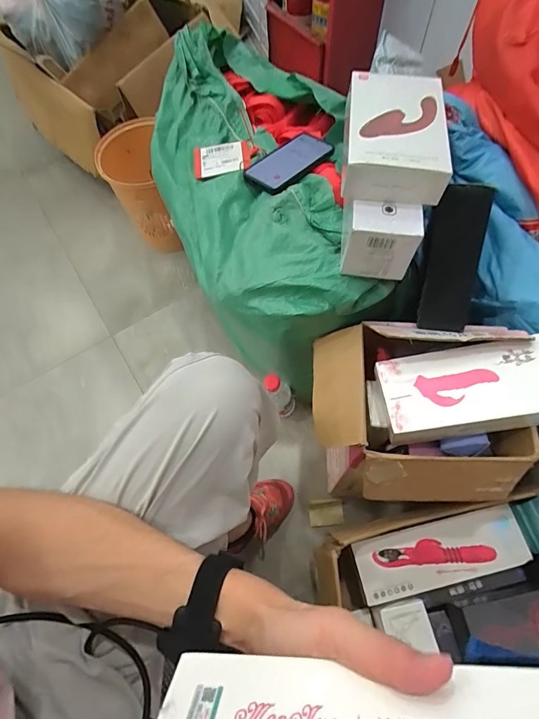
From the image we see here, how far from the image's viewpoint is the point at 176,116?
0.74 metres

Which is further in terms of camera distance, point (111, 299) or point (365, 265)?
point (111, 299)

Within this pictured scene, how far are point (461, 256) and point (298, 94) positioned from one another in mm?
440

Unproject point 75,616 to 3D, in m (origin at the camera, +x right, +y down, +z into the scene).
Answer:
(-0.169, 0.223, 0.341)

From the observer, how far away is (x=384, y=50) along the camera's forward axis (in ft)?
2.45

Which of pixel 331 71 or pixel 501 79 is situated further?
pixel 331 71

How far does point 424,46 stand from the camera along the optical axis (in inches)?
39.72

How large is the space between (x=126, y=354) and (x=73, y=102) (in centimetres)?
73.4

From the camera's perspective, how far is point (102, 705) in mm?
347

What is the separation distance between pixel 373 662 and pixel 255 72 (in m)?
0.98

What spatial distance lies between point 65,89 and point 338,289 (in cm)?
108.4

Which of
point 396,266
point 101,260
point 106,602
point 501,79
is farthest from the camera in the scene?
point 101,260

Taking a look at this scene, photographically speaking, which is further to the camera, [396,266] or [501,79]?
[501,79]

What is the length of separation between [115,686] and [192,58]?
0.93m

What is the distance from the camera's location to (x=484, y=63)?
2.197 ft

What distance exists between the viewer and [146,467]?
34.3 cm

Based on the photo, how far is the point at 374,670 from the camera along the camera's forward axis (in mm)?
207

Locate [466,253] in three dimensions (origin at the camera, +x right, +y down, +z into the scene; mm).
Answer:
(289, -155, 576)

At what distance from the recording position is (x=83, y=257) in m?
1.30

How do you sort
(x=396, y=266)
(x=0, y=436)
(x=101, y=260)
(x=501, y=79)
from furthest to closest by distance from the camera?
(x=101, y=260) > (x=0, y=436) > (x=501, y=79) > (x=396, y=266)

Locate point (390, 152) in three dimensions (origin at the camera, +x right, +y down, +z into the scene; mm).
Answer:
(147, -251, 478)

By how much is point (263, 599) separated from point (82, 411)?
875mm

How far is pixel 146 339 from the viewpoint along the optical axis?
1151 millimetres
